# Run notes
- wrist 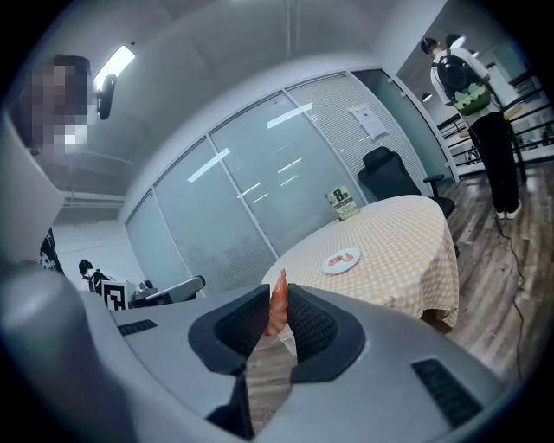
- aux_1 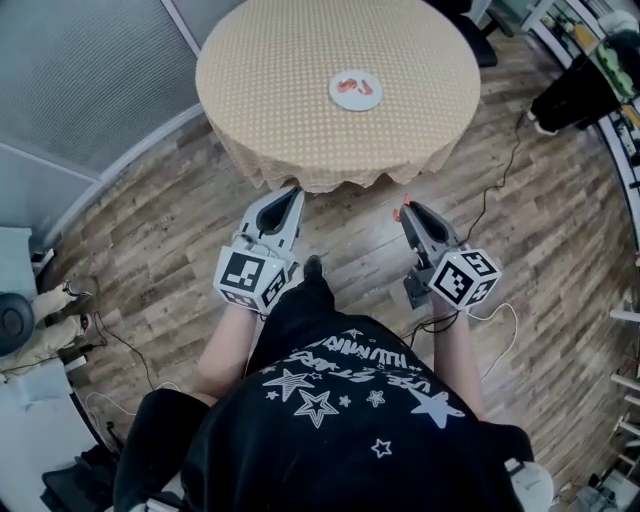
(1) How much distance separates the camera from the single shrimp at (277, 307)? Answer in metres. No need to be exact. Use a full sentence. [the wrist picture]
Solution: Relative to the camera, the single shrimp at (277, 307) sits at a depth of 0.1 meters.
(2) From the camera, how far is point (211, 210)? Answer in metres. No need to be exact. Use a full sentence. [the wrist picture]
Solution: Point (211, 210) sits 1.3 meters from the camera.
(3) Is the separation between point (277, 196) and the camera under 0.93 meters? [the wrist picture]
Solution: No
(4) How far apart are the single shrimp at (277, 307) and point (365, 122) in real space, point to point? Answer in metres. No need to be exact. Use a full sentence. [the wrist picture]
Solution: A straight line from the single shrimp at (277, 307) to point (365, 122) would be 1.9 meters long.
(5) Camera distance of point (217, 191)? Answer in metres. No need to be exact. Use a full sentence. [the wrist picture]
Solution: The depth at point (217, 191) is 1.3 meters.
